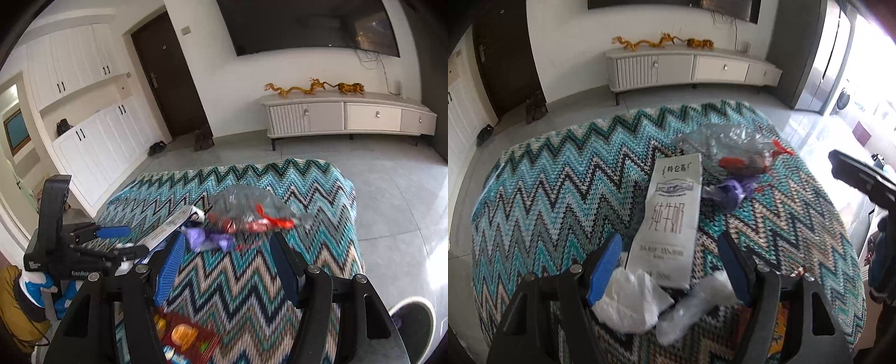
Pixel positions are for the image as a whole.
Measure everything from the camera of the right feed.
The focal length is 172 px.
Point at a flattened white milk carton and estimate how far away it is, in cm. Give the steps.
Pixel: (669, 221)
Edges: (644, 214), (698, 222)
Size in pixels = sqrt((698 - 644)**2 + (222 - 214)**2) = 55 px
Real size ~ 5.0 cm
Depth = focal length * real size / size in pixels = 172 * 5.0 / 55 = 15.6 cm
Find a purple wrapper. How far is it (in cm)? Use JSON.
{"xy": [733, 190], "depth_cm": 16.1}
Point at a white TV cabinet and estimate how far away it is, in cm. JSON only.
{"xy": [688, 67], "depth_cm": 110.6}
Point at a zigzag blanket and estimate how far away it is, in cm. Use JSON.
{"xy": [546, 196], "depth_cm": 18.3}
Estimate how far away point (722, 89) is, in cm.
146.7
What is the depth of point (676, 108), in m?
0.291
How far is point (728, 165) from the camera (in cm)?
18.4
